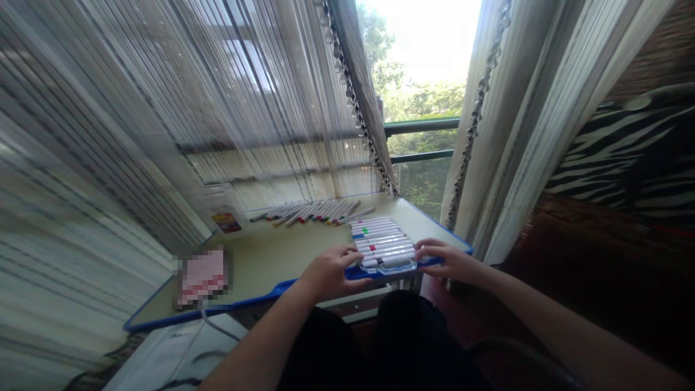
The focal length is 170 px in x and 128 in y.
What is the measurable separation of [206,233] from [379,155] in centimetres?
60.4

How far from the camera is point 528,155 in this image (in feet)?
1.877

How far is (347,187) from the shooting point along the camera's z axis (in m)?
0.681

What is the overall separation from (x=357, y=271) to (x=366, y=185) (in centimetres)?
44.5

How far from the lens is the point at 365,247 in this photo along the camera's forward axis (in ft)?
1.241

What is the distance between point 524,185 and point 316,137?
2.535ft

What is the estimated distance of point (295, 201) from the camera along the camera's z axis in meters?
0.667

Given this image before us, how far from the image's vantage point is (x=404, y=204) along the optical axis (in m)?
0.607

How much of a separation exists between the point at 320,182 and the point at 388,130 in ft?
1.133

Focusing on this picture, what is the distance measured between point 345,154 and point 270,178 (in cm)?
27.2

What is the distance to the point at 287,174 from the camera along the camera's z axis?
1.882 feet

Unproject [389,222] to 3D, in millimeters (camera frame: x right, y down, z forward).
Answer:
(97, 95, 475)

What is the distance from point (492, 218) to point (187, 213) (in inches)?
38.88

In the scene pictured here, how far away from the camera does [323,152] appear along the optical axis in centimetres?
56.0

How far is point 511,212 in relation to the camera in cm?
69.1

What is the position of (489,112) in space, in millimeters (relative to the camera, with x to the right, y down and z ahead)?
(401, -333, 508)

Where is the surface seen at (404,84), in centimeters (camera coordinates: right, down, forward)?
(181.0, -541.0, 618.9)

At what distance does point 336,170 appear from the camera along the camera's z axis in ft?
1.998
